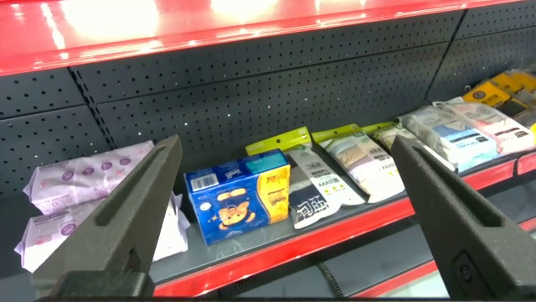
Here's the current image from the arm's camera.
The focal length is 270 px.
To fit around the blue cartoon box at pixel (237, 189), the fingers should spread 15.6 centimetres.
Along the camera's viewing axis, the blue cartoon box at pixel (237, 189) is 42.0 centimetres out.
